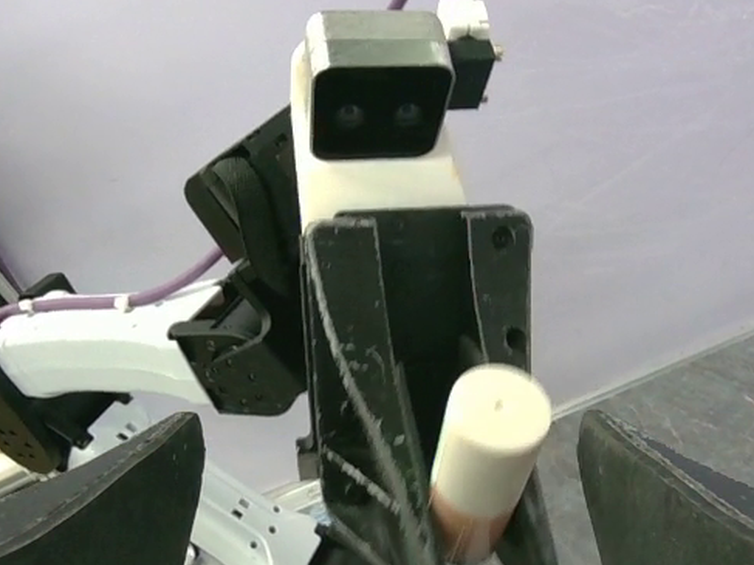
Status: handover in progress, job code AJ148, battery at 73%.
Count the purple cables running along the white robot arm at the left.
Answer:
One purple cable
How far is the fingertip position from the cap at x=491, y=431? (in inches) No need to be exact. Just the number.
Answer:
1
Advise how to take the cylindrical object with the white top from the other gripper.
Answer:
Grip it gently but firmly around its sides, and have the other gripper let go only once it's held securely.
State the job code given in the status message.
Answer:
AJ148
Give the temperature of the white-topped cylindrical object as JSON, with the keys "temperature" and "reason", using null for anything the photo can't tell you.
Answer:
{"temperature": null, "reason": "The photo doesn't show how warm or cold the object is."}
